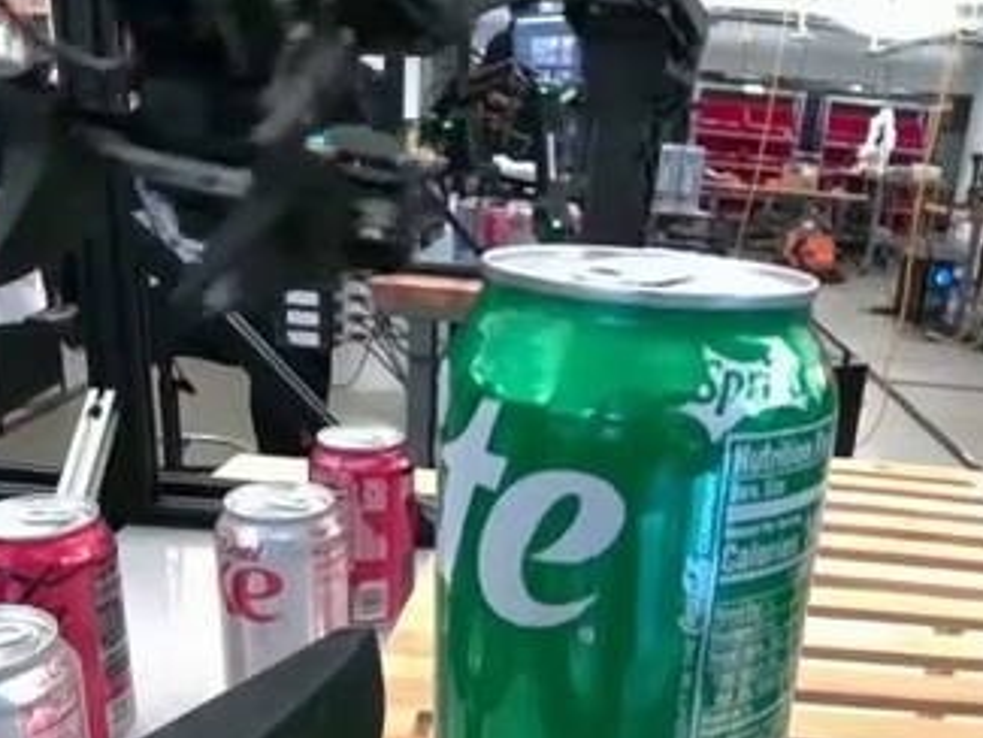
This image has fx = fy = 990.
### Where does the silver can at (282, 527) sit, left or right, with respect to the gripper?
I'm going with left.

### The green can at (636, 431) - up or down from the tool axis in the wrist image?
Camera frame says up.

### gripper pushed 20 inches where it points... still short of the silver can at (282, 527)?
No

### How far forward of the tool tip is the green can at (636, 431), along the tool axis?
About 1.5 inches.

